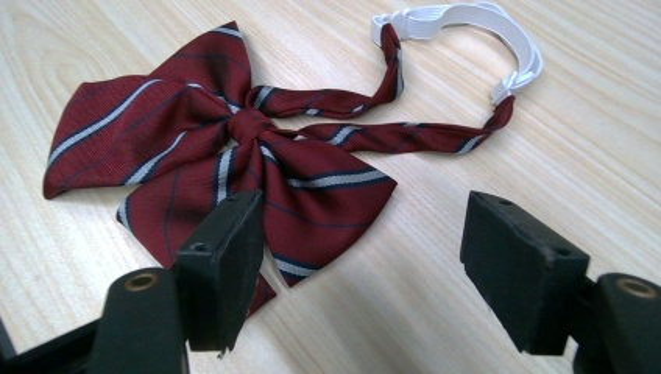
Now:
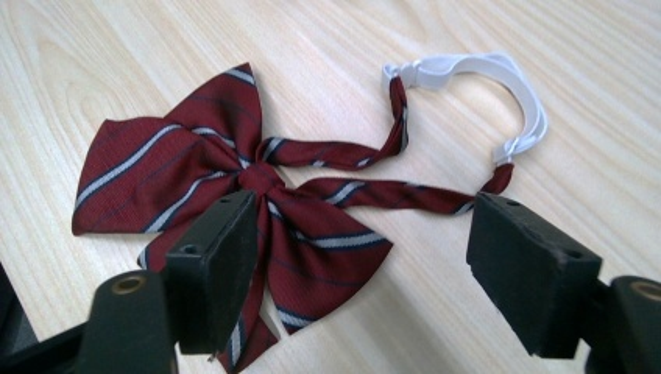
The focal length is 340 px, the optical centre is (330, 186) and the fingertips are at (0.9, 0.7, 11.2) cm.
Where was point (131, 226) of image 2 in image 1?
[110, 179]
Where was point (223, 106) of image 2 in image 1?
[209, 61]
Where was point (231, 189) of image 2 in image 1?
[220, 138]
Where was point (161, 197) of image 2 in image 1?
[143, 149]
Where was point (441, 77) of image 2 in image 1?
[432, 23]
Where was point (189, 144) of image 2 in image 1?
[175, 92]
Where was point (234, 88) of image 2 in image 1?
[221, 42]
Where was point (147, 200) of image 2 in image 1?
[127, 151]
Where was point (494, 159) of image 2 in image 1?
[492, 101]
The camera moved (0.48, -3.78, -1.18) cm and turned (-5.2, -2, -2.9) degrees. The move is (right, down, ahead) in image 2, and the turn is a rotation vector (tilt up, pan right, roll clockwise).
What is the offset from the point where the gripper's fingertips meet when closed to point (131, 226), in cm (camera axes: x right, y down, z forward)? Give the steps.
Match in image 1: (110, 179)
Lens distortion: small
Without the rotation = (110, 179) rotated by (5.2, 2, 2.9) degrees = (126, 138)
Disparity in y = 138 - 226 = -88 px
Pixels from centre = 138 - 186 = -48 px
Depth = (focal length * move down - pixels from centre * move ahead) / disparity = (340 * (-3.78) - (-48) * (-1.18)) / (-88) = (-1285.2 - 56.64) / (-88) = -1341.84 / (-88) = 15.2 cm
Right of the camera = (x - centre x) * depth / focal length = (131 - 330) * 15.2 / 340 = -8.9 cm
Down from the camera = (y - centre y) * depth / focal length = (226 - 186) * 15.2 / 340 = 1.8 cm
Offset = (right, down, depth) - fingertips = (-8.9, 1.8, 15.2) - (0.9, 0.7, 11.2) = (-9.8, 1.1, 4.0) cm
Would closing now pinch that exact spot? no
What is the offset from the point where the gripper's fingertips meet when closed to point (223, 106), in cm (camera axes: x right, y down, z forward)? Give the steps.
Match in image 1: (209, 61)
Lens distortion: small
Without the rotation = (209, 61) rotated by (5.2, 2, 2.9) degrees = (225, 20)
Disparity in y = 20 - 106 = -86 px
Pixels from centre = 20 - 186 = -166 px
Depth = (focal length * move down - pixels from centre * move ahead) / disparity = (340 * (-3.78) - (-166) * (-1.18)) / (-86) = (-1285.2 - 195.88) / (-86) = -1481.08 / (-86) = 17.2 cm
Right of the camera = (x - centre x) * depth / focal length = (223 - 330) * 17.2 / 340 = -5.4 cm
Down from the camera = (y - centre y) * depth / focal length = (106 - 186) * 17.2 / 340 = -4.0 cm
Offset = (right, down, depth) - fingertips = (-5.4, -4.0, 17.2) - (0.9, 0.7, 11.2) = (-6.3, -4.7, 6.0) cm
Would closing now pinch that exact spot? no
